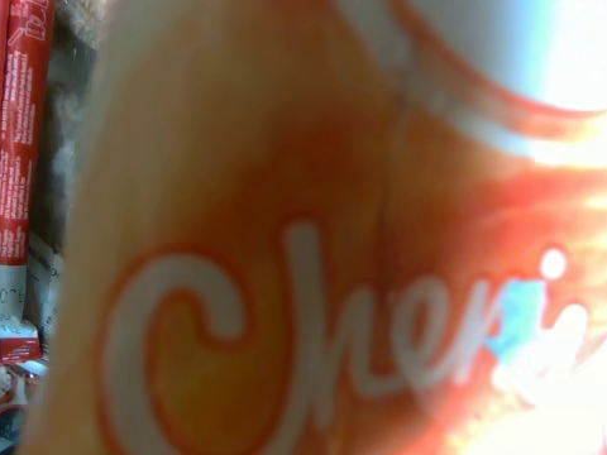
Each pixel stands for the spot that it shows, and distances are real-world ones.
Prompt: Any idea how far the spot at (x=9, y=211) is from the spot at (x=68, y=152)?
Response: 2.3 cm

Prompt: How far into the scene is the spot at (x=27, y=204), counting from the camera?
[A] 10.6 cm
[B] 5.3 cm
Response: A

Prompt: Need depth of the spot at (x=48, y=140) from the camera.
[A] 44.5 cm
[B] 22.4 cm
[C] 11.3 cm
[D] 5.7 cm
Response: C

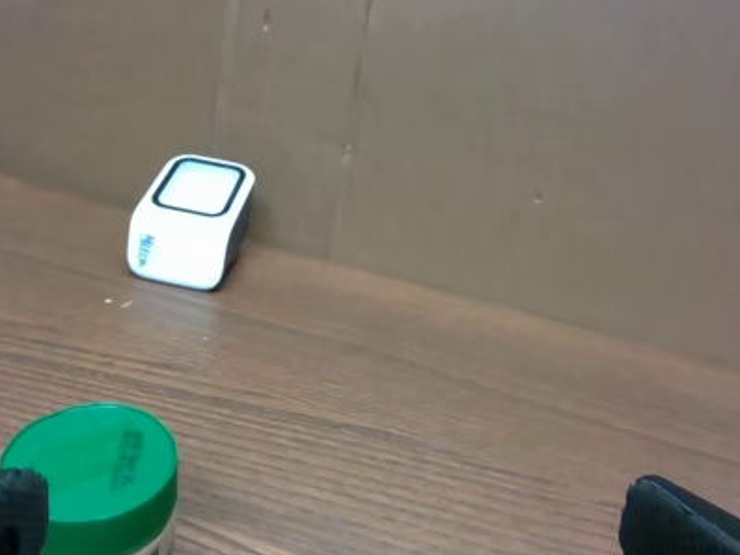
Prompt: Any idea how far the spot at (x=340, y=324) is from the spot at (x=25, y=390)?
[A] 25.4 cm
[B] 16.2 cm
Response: A

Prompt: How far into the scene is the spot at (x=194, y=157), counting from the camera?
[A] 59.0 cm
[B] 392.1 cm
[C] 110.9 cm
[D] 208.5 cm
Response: A

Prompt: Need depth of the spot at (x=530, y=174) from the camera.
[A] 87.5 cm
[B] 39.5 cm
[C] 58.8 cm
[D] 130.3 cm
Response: C

